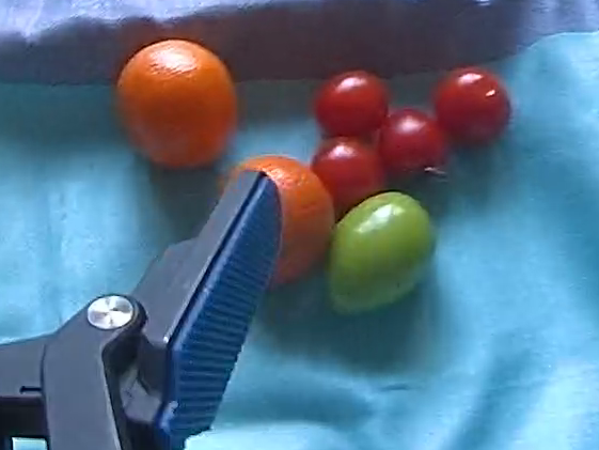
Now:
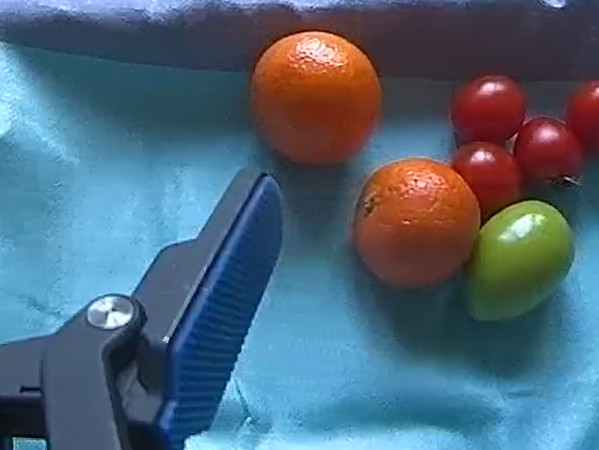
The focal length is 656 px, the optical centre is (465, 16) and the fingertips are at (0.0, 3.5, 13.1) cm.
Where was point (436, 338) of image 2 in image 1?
[303, 333]
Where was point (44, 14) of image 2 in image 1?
out of view
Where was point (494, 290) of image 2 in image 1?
[353, 282]
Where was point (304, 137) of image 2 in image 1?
[162, 142]
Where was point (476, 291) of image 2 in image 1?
[336, 284]
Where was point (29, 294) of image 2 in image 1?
out of view
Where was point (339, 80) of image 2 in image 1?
[187, 85]
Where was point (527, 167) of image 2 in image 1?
[391, 159]
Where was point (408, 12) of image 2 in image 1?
[263, 15]
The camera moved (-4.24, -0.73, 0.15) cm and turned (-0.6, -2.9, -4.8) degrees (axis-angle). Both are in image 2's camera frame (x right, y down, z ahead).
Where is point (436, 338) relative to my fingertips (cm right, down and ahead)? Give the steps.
In image 1: (303, 333)
Lens distortion: too large to triangulate
Depth: about 19.9 cm
Right of the camera: about -1.0 cm
Down from the camera: about 10.7 cm
From the fingertips = (right, down, depth) - fingertips = (-1.0, 10.7, 19.9) - (0.0, 3.5, 13.1) = (-1.0, 7.2, 6.8) cm
Would the fingertips close on that exact spot? no
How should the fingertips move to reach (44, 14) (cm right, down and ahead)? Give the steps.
In image 1: out of view, so can't triangulate
Depth: about 19.4 cm
Right of the camera: about -14.7 cm
Down from the camera: about -0.1 cm
From the fingertips = (right, down, depth) - fingertips = (-14.7, -0.1, 19.4) - (0.0, 3.5, 13.1) = (-14.7, -3.6, 6.3) cm
Would the fingertips close on that exact spot? no
